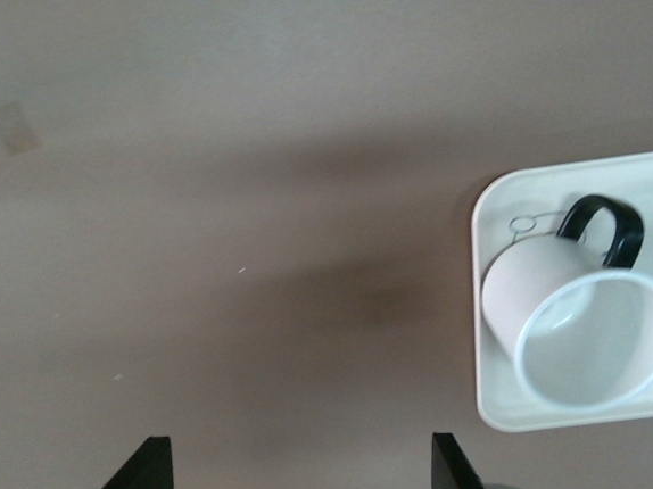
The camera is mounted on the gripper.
Moving sideways, through which edge could the white cup leave the frame after the shorter trip: right or left?
Answer:
Right
Sweeping upward from the bottom border of the picture, would the white cup be reached after the black handle?
Answer:
No
If this photo were printed as a transparency, would the black handle appear on the left or right when viewed face-down?
Answer:
Left
